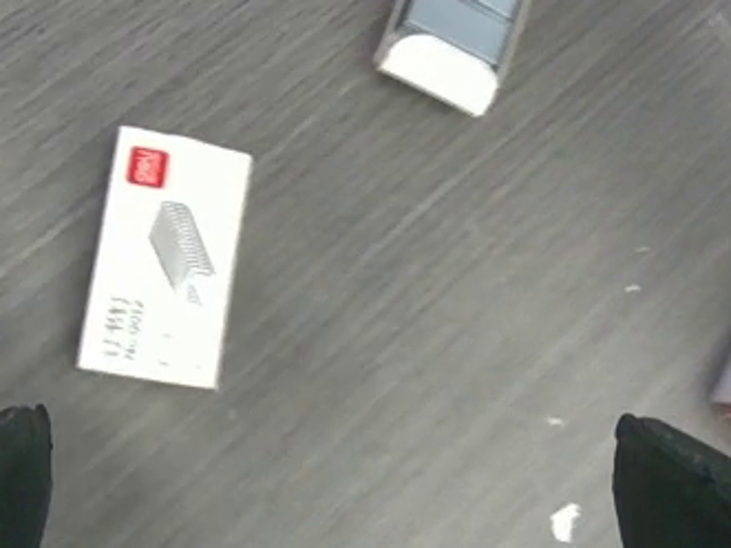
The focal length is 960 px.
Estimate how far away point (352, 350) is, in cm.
24.0
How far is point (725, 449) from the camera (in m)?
0.276
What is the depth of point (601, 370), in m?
0.264
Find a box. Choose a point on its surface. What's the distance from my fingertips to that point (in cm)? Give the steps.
Where the fingertips would meet: at (330, 430), depth ≈ 14.9 cm
Box: at (179, 177), depth ≈ 21.1 cm
Forward = object depth - fingertip depth = 21.1 - 14.9 = 6.2 cm
Right of the fingertips ≈ -3.4 cm
Down from the fingertips ≈ -4.8 cm
Distance = √(forward² + right² + down²) = √(6.2² + (-3.4)² + (-4.8)²) = 8.5 cm
